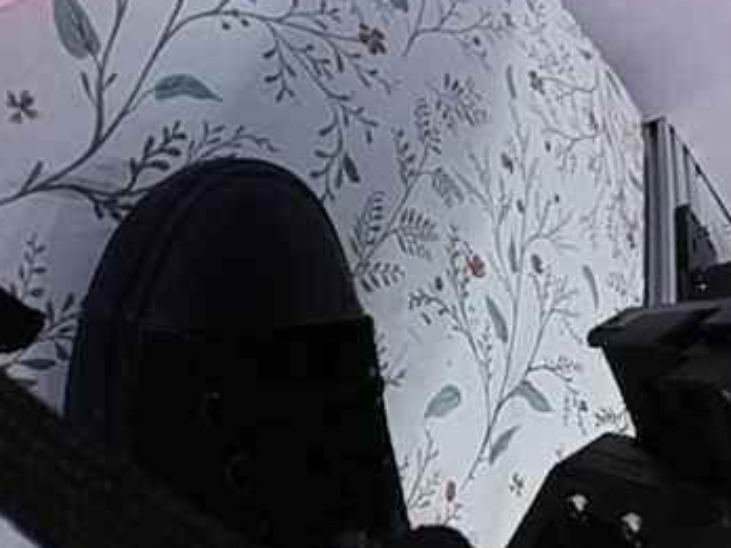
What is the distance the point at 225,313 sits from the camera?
172 millimetres

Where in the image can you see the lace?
[76,481]

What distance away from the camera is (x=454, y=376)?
0.287m

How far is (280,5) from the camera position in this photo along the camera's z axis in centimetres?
28.1

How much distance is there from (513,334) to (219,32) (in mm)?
187

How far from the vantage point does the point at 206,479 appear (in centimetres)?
15.5

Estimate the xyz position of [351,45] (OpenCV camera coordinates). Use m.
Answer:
(-0.006, -0.102, 0.309)

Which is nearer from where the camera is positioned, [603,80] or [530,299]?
[530,299]

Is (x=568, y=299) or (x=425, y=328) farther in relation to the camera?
(x=568, y=299)

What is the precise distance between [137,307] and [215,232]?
0.096 ft

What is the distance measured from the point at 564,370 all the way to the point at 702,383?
0.243 m

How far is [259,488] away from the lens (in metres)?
0.162

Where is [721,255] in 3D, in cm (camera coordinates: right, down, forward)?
(34.3, -1.2, 63.4)

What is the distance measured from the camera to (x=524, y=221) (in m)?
0.369

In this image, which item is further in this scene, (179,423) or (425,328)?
(425,328)

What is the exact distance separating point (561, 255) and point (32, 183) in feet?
0.943

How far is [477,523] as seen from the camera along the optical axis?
0.269 metres

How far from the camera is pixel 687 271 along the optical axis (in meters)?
0.516
